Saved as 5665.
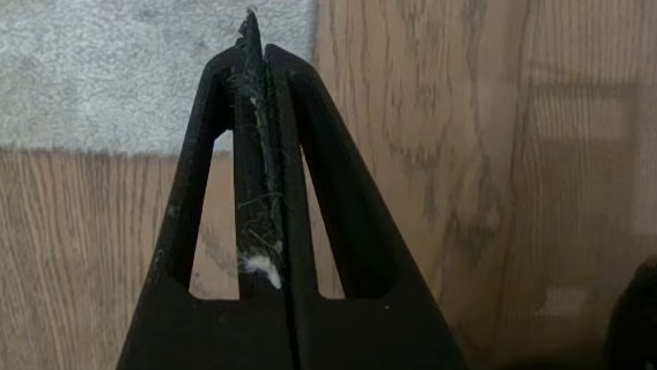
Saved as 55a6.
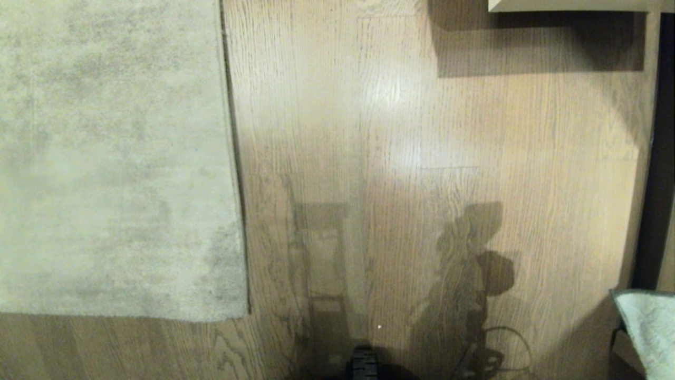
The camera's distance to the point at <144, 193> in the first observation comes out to 0.527 m.
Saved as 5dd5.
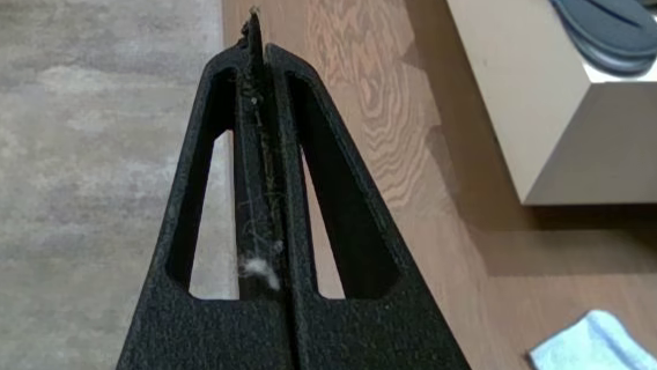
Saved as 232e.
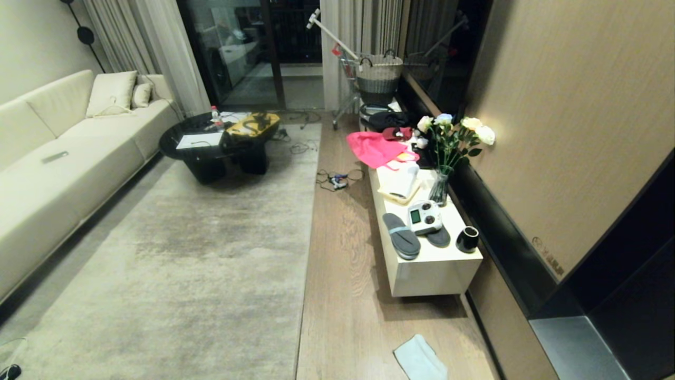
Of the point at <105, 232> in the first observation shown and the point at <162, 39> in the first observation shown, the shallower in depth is the point at <162, 39> in the first observation shown.
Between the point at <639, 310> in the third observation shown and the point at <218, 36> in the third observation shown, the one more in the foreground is the point at <639, 310> in the third observation shown.
